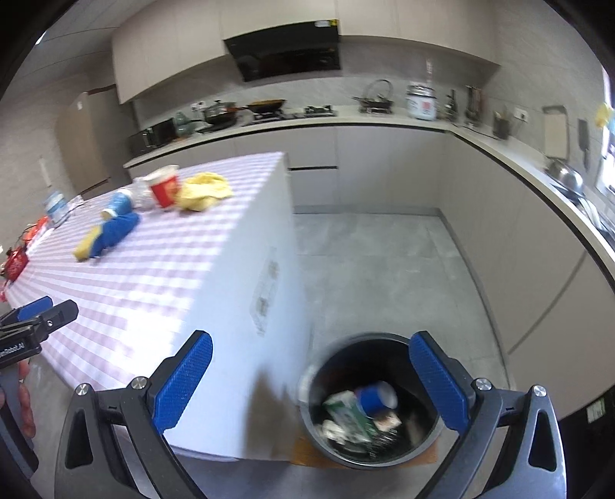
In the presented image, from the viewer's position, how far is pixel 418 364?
0.095 metres

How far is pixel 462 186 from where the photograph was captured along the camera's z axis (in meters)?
1.299

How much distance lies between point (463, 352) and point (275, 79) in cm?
251.6

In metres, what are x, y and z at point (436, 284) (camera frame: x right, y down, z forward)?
(0.785, 0.127, 1.312)

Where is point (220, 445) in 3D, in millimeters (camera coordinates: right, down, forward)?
(-131, 265, 248)

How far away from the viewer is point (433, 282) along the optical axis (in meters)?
1.325

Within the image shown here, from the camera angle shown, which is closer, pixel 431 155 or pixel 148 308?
pixel 148 308

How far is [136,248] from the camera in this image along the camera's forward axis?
1.076 ft

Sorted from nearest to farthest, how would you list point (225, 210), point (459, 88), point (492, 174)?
point (225, 210)
point (492, 174)
point (459, 88)

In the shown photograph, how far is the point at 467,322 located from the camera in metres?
1.080

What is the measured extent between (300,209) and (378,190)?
68.9 centimetres

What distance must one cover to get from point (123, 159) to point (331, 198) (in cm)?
232.3

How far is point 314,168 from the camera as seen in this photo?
1.722m

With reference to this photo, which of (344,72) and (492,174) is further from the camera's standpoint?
(344,72)

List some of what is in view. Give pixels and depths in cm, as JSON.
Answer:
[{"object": "brown mat", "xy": [307, 454], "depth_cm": 42.5}, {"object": "black trash bin", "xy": [375, 399], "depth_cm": 42.0}]

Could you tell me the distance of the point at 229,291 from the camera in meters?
0.322

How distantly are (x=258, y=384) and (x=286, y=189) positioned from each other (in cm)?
50.9

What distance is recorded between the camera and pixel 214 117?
64.79 inches
